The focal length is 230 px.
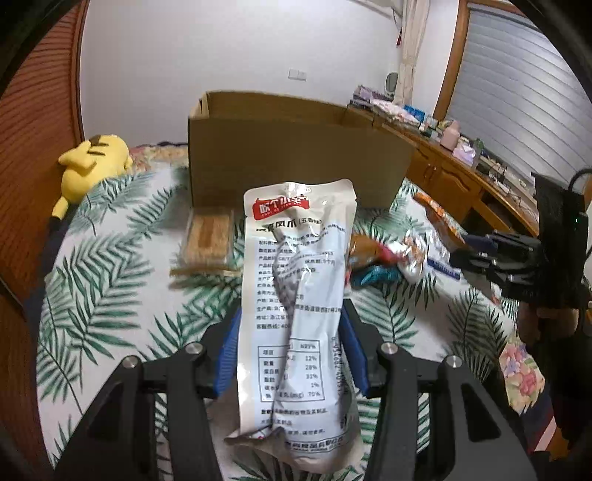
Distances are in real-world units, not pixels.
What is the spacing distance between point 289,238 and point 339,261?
32 mm

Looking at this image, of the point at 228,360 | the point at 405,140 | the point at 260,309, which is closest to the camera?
the point at 228,360

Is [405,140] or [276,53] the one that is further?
[276,53]

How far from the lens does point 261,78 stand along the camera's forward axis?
1.54m

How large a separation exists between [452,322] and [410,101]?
223.8 centimetres

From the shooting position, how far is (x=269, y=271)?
0.12m

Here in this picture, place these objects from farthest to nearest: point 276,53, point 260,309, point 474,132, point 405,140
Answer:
point 276,53 → point 474,132 → point 405,140 → point 260,309

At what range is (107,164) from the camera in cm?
61.8

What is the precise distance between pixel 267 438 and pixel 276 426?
12mm

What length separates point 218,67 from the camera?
1338 millimetres

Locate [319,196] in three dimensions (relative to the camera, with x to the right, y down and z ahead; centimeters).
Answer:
(1.7, -3.3, 14.8)

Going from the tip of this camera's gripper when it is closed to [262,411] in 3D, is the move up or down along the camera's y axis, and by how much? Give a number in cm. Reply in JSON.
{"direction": "down", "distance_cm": 3.6}

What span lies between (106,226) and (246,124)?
219 mm

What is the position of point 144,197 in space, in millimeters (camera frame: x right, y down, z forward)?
(-220, -71, 276)

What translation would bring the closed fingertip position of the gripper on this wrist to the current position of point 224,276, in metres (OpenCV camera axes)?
(-0.066, -0.006, 0.079)

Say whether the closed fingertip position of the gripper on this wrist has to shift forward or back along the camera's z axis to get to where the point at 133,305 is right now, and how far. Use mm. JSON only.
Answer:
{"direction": "forward", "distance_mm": 33}

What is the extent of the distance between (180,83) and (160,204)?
5.806 ft

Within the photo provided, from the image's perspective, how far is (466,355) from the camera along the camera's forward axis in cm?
18.0

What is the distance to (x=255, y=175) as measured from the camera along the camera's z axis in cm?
25.1

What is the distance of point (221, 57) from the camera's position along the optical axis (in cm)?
127.8

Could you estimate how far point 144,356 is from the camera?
0.14 meters

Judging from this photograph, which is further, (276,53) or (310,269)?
(276,53)

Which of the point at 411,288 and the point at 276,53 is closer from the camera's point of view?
the point at 411,288

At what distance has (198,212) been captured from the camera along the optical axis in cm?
24.5

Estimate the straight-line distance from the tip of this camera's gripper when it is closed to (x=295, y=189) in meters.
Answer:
0.08

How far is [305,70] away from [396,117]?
3.000ft

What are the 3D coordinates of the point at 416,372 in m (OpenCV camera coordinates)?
(0.041, 0.043, 0.059)
